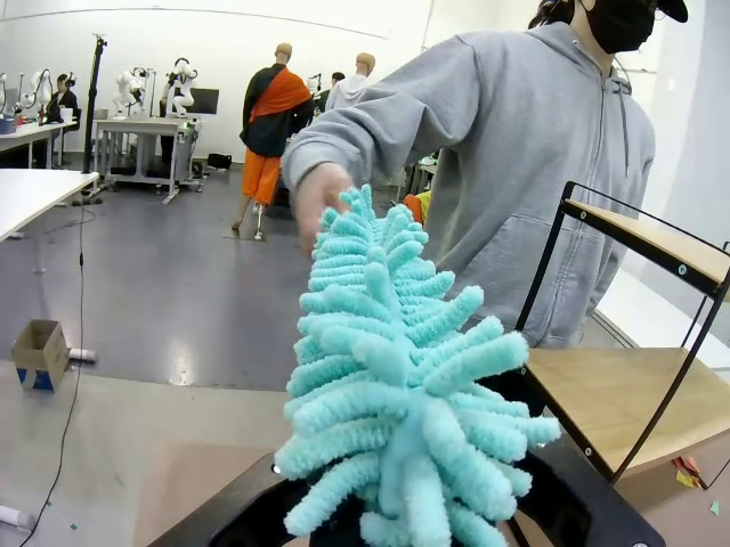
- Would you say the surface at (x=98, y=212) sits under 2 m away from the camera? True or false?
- False.
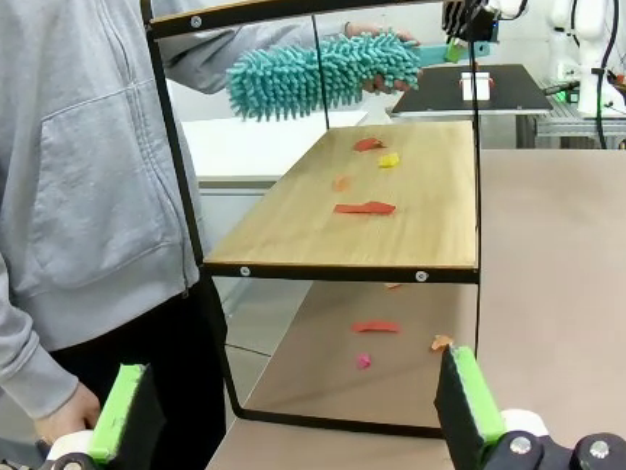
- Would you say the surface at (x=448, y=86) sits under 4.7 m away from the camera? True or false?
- True.
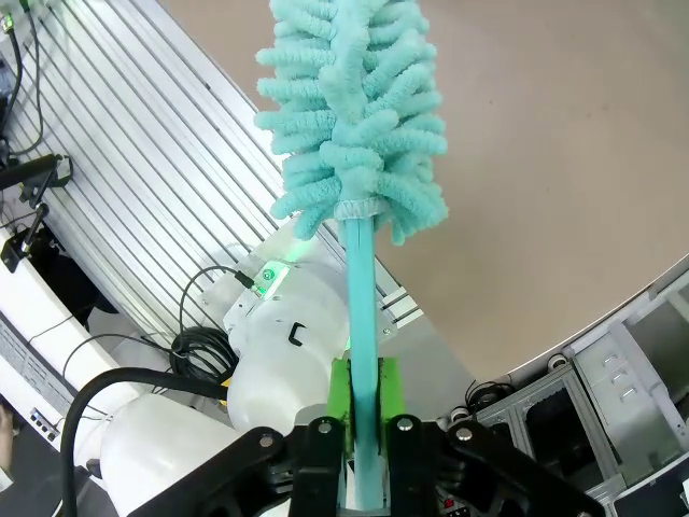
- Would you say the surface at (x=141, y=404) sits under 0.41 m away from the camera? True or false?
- True.
